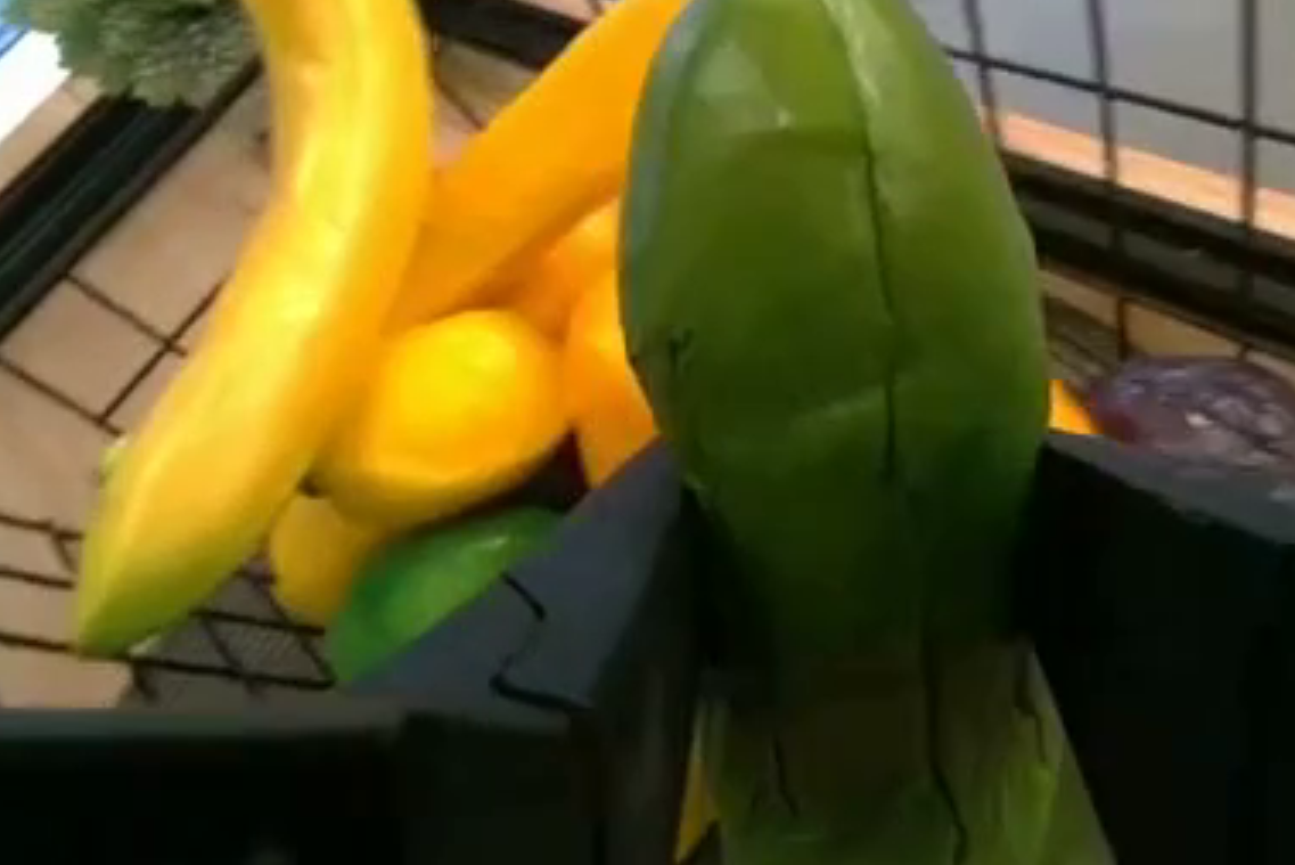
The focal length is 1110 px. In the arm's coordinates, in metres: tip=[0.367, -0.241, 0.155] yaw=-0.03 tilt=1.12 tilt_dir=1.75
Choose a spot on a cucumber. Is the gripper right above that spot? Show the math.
Cucumber: pixel (832, 408)
Going straight down, the gripper lands at: (863, 475)
Error right in the image ≈ 0.005 m (as if seen from straight overhead; perspective puts the point's pixel left of the landing spot)
Error up in the image ≈ -0.009 m (as if seen from straight overhead; perspective puts the point's pixel above the landing spot)
Image right, in the arm's axes = (cos(yaw), sin(yaw)) = (cos(-0.03), sin(-0.03)) = (1.000, -0.030)
Image up, in the arm's axes = (-sin(yaw), cos(yaw)) = (0.030, 1.000)
Move = error right * image right + error up * image up = 0.005 * (1.000, -0.030) + (-0.009) * (0.030, 1.000) = (0.005, -0.009) m
Goal = tip + move = (0.367, -0.241) + (0.005, -0.009) = (0.372, -0.250) m
Distance to move = sqrt(0.005^2 + (-0.009)^2) = 0.010 m
Lined up (within 0.02 m)? 0.010 < 0.02, so yes
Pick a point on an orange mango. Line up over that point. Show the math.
Orange mango: pixel (555, 131)
Going straight down, the gripper lands at: (863, 475)
Error right in the image ≈ -0.088 m
Error up in the image ≈ 0.148 m
Image right, in the arm's axes = (cos(yaw), sin(yaw)) = (cos(-0.03), sin(-0.03)) = (1.000, -0.030)
Image up, in the arm's axes = (-sin(yaw), cos(yaw)) = (0.030, 1.000)
Move = error right * image right + error up * image up = -0.088 * (1.000, -0.030) + 0.148 * (0.030, 1.000) = (-0.084, 0.151) m
Goal = tip + move = (0.367, -0.241) + (-0.084, 0.151) = (0.283, -0.090) m
Distance to move = sqrt((-0.084)^2 + 0.151^2) = 0.173 m
Lined up to begin with (within 0.02 m)? 0.173 >= 0.02, so no
